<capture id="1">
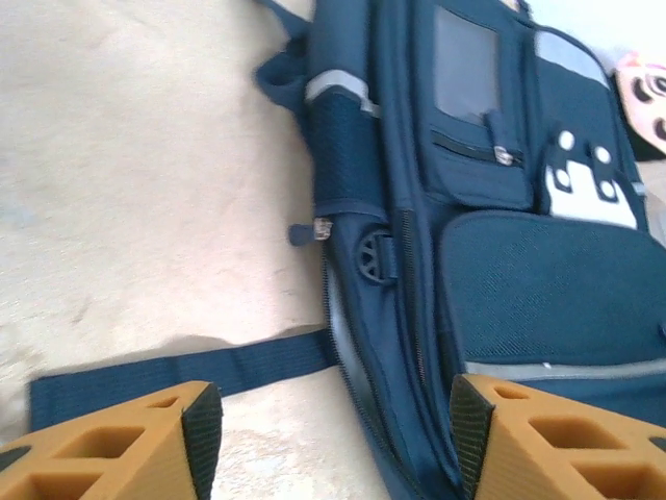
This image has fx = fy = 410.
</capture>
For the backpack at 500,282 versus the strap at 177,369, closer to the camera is the strap.
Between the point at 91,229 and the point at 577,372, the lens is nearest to the point at 91,229.
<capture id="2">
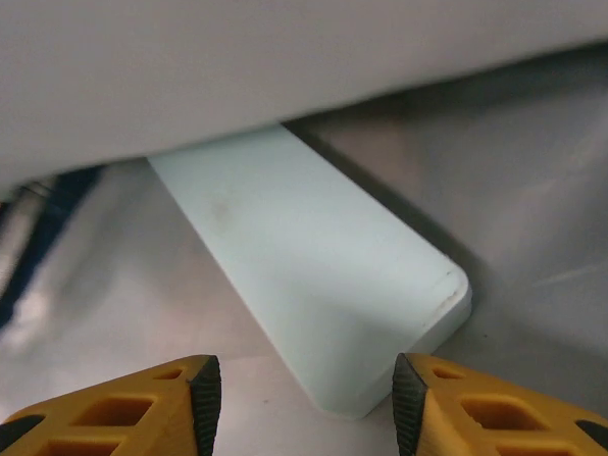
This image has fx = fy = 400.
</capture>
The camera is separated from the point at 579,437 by 5.8 cm.
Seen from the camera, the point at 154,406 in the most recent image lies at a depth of 6.9 cm.
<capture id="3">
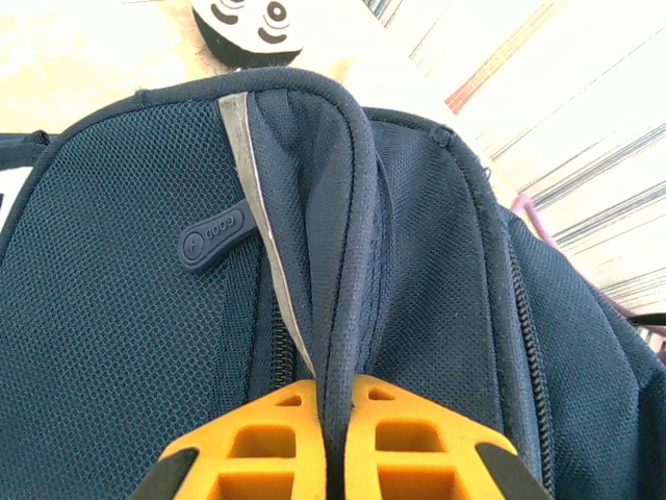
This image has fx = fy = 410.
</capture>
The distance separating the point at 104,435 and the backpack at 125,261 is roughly 4.9 cm.
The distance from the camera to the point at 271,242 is 10.1 cm.
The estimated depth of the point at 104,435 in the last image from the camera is 11.2 cm.
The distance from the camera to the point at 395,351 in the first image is 22.7 cm.
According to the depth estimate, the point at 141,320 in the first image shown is 20.5 cm from the camera.
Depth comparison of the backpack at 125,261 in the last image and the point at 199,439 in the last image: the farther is the backpack at 125,261 in the last image.
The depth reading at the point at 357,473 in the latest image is 5.6 cm.
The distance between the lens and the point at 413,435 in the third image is 7.1 cm.
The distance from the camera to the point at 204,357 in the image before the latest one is 8.7 cm.
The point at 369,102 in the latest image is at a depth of 50.5 cm.
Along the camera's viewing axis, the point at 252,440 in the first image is 22.0 cm out.
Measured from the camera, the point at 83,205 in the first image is 20.2 cm away.
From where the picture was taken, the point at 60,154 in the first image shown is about 20.1 cm away.
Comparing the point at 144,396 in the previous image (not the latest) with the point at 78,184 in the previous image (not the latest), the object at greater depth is the point at 78,184 in the previous image (not the latest).
